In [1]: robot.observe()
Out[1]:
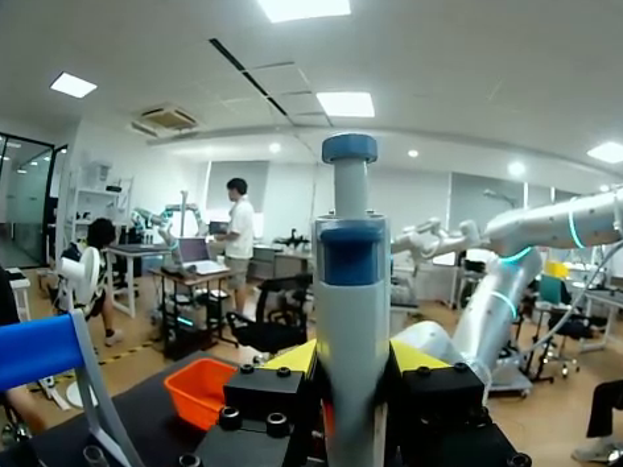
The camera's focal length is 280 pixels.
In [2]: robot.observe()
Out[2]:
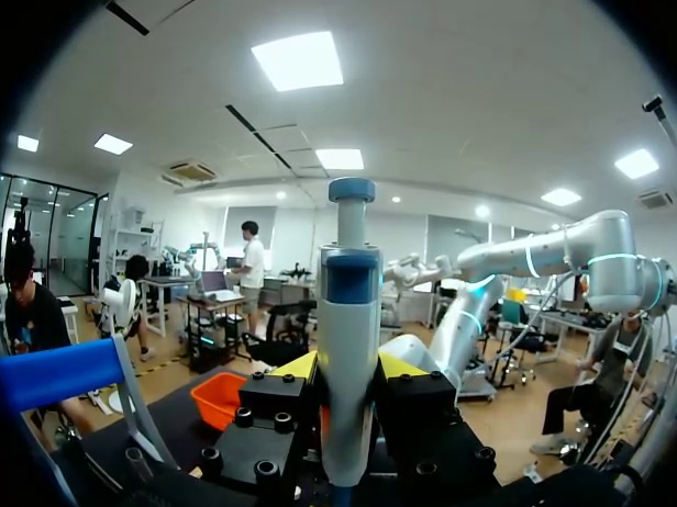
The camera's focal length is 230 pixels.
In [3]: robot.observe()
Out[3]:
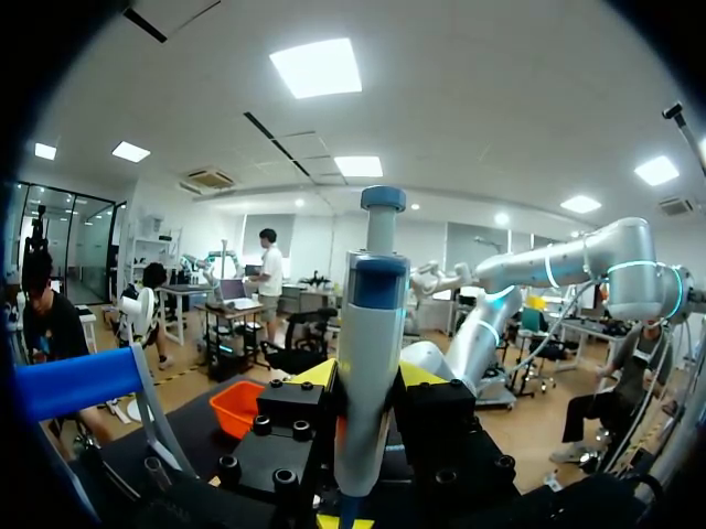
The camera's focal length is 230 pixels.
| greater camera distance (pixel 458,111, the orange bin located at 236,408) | Pixel 458,111 |
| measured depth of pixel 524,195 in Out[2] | 10 ft |
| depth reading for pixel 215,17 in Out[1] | 5 ft |
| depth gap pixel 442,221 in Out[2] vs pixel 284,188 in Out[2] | 3 ft |
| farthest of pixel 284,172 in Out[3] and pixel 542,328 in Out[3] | Pixel 284,172 in Out[3] |
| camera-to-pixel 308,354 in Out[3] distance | 6 ft |
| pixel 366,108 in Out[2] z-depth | 6 ft |
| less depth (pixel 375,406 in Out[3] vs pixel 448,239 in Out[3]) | Pixel 375,406 in Out[3] |
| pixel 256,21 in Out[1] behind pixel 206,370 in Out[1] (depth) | 4 ft |
